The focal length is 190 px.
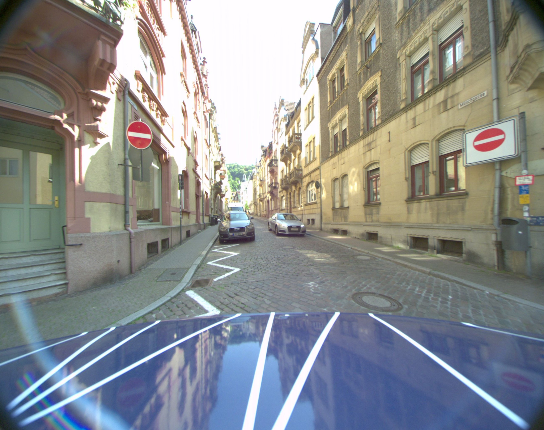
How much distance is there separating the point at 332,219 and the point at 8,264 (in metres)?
12.7

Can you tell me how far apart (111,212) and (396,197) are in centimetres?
914

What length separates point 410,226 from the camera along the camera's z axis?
6.96 m

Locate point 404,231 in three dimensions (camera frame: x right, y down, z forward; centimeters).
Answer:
(491, 55, 711)

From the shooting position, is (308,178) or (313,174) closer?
(313,174)

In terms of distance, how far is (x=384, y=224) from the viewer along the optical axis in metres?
8.19

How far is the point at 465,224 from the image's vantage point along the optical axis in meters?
5.26

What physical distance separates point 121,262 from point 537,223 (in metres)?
9.11

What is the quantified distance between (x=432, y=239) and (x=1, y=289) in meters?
10.1

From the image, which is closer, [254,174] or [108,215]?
[108,215]

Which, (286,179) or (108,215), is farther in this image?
(286,179)

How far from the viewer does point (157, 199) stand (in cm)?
796

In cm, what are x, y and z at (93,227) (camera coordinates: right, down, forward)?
(-368, 20, 391)

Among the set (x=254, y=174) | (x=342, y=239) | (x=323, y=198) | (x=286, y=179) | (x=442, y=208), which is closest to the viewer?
(x=442, y=208)

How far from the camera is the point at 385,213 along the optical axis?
319 inches

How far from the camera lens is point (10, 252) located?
372 cm

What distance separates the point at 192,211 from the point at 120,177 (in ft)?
26.3

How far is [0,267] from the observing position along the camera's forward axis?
3.37 meters

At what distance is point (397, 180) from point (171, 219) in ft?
30.9

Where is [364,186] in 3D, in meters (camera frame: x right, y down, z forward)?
(4.52, -1.53, 9.45)

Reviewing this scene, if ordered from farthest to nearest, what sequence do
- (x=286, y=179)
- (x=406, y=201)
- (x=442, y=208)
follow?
1. (x=286, y=179)
2. (x=406, y=201)
3. (x=442, y=208)

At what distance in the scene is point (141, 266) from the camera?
17.5 ft

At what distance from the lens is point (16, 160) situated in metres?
3.79
